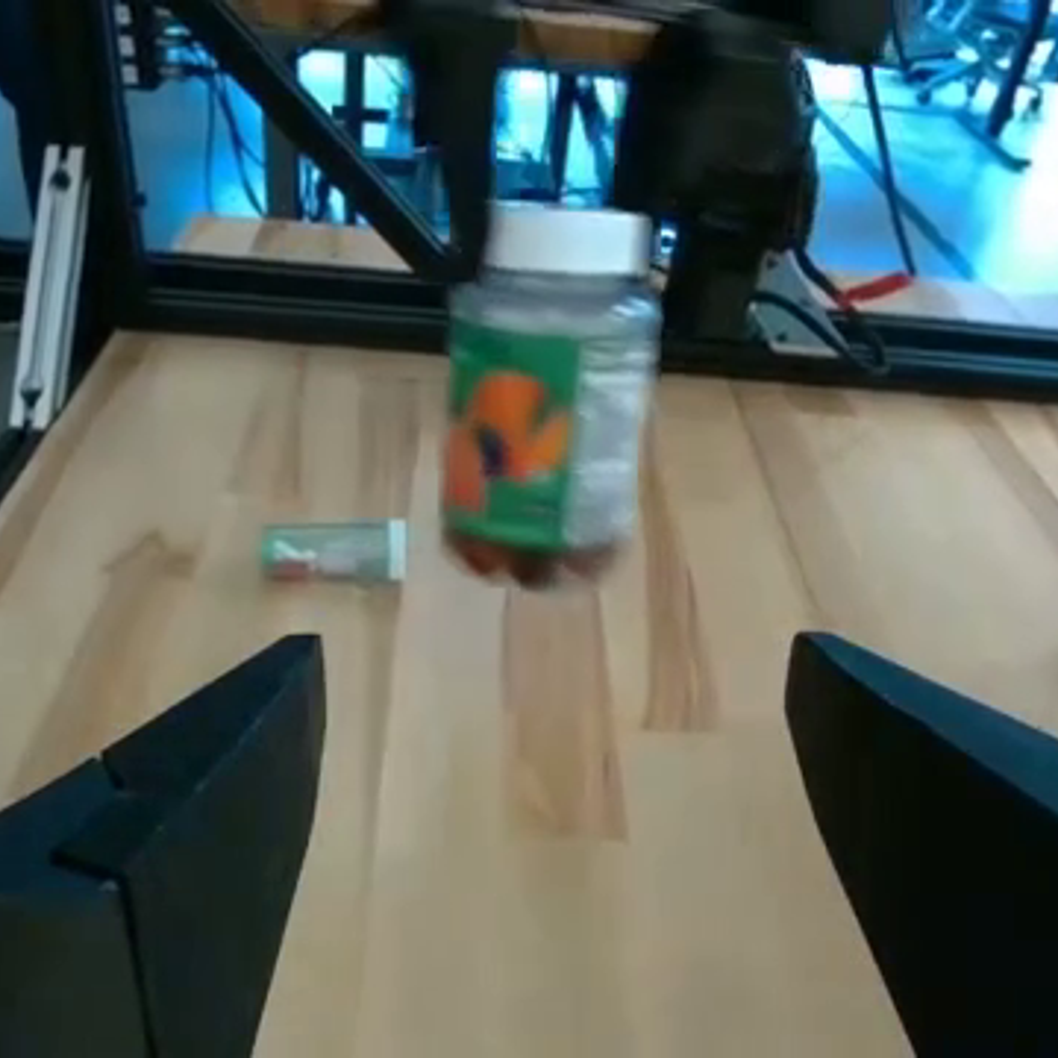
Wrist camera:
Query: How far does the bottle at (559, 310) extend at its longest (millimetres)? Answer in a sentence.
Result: At its longest, the bottle at (559, 310) measures roughly 112 millimetres.
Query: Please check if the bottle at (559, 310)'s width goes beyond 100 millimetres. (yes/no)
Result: no
